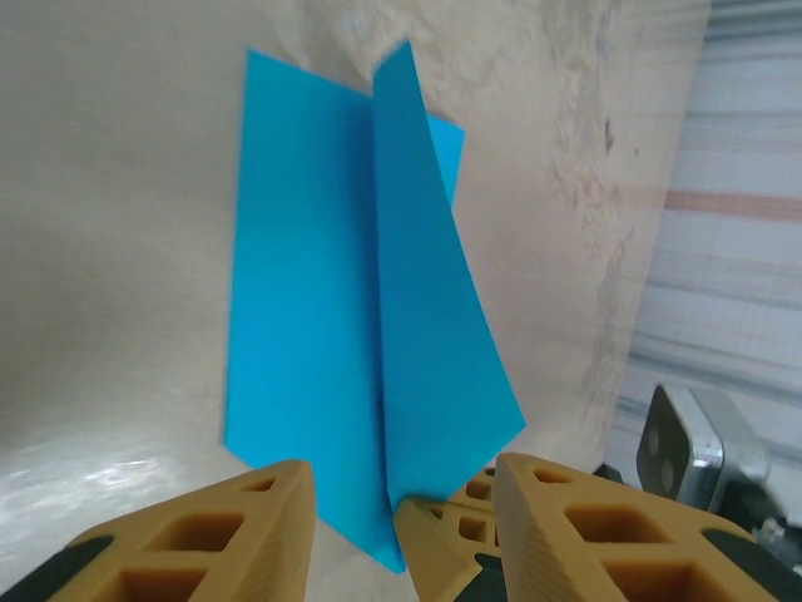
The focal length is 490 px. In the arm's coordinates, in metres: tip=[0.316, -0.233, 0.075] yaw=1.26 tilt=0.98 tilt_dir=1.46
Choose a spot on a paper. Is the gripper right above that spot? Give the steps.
Paper: at (307, 364)
Spot straight below the gripper: (214, 393)
Gap right in the image ~ 0.033 m
Gap up in the image ~ -0.003 m
Image right, in the arm's axes = (cos(yaw), sin(yaw)) = (cos(1.26), sin(1.26)) = (0.306, 0.952)
Image up, in the arm's axes = (-sin(yaw), cos(yaw)) = (-0.952, 0.306)
Move = gap right * image right + gap up * image up = 0.033 * (0.306, 0.952) + (-0.003) * (-0.952, 0.306) = (0.013, 0.030) m
Goal = tip + move = (0.316, -0.233) + (0.013, 0.030) = (0.329, -0.203) m
Length of the move = sqrt(0.013**2 + 0.030**2) = 0.033 m
Lined up (within 0.02 m)? 0.033 >= 0.02, so no
